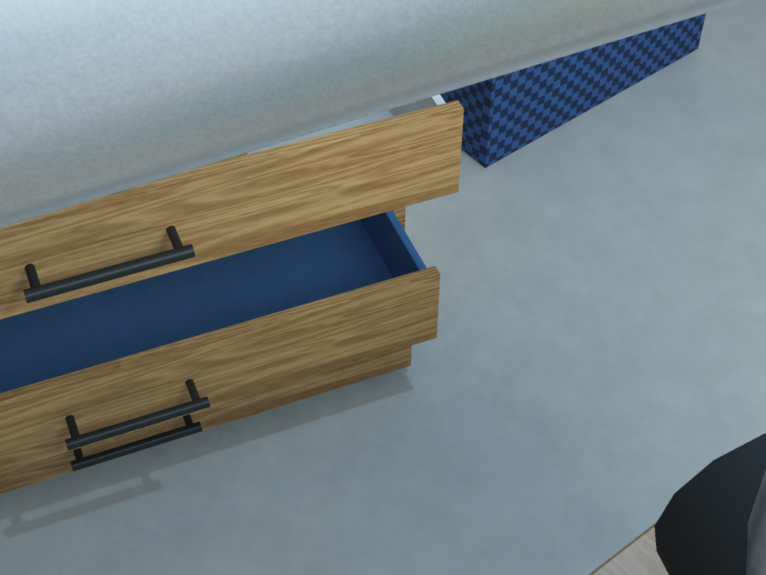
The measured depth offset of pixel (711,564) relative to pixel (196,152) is 0.284 m.
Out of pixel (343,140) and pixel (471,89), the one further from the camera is pixel (471,89).
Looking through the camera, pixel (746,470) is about 0.508 m away.
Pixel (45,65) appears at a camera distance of 0.198 m.
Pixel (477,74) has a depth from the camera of 0.232 m.
